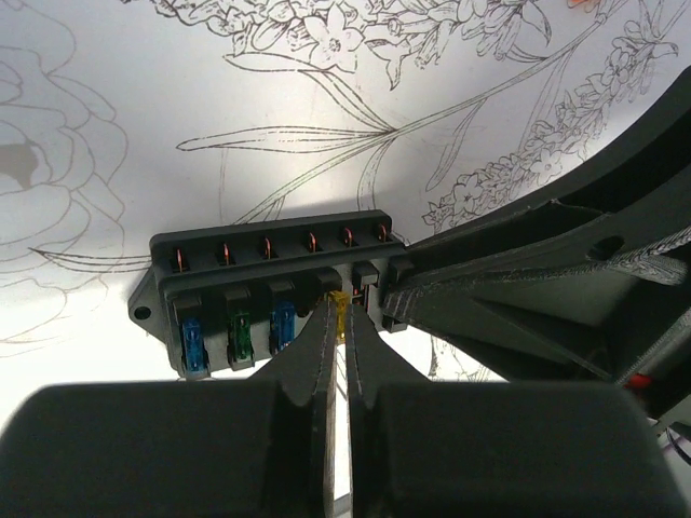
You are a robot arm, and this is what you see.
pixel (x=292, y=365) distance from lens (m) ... 0.088
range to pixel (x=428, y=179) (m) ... 0.188
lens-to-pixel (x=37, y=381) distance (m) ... 0.151
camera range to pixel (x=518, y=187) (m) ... 0.214
